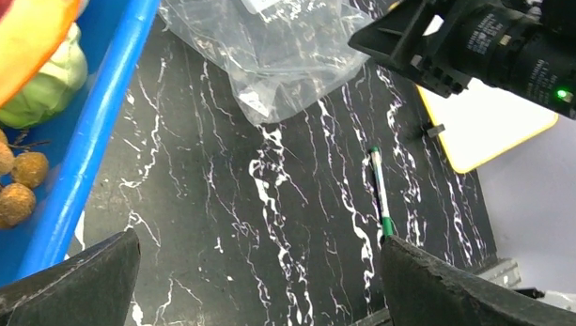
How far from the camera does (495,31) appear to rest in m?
0.320

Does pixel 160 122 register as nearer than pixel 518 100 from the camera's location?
Yes

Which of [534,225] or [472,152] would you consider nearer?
[472,152]

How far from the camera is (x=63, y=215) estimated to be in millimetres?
199

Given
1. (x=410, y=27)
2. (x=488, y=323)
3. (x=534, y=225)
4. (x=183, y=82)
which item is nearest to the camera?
(x=488, y=323)

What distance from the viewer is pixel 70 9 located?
213 mm

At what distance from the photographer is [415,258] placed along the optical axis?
0.369 ft

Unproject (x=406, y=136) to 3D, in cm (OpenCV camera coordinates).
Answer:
(18.8, -4.1, 66.7)

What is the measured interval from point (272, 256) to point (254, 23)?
9.70 inches

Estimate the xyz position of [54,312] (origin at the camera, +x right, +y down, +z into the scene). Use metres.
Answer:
(-0.052, 0.033, 0.085)

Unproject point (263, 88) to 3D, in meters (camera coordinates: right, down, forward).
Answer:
(-0.027, -0.078, 0.437)

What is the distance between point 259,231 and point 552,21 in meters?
0.305

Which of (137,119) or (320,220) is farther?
(320,220)

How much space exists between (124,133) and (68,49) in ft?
0.381

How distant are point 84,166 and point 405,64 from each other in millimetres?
273

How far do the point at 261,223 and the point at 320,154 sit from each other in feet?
0.442

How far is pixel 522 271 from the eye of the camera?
31.22 inches

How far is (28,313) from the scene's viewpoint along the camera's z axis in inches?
2.95

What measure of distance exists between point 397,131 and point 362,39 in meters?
0.279

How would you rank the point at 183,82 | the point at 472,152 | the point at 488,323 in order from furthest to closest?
the point at 472,152, the point at 183,82, the point at 488,323

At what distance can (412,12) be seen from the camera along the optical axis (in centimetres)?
36.6

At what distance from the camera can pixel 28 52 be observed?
0.208 m

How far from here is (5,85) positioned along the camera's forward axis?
20.6 cm
